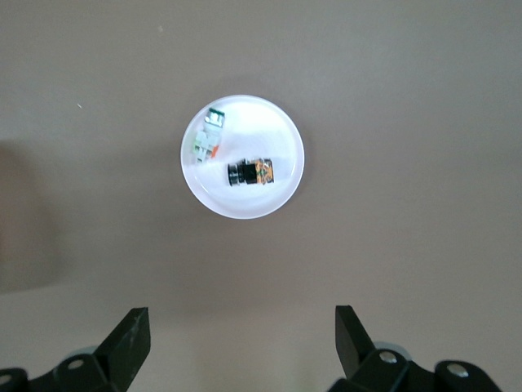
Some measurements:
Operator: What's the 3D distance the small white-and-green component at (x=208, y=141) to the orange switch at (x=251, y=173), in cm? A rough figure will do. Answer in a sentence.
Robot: I get 8 centimetres.
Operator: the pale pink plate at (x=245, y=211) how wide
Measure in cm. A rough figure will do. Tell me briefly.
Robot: Somewhere near 18 centimetres.
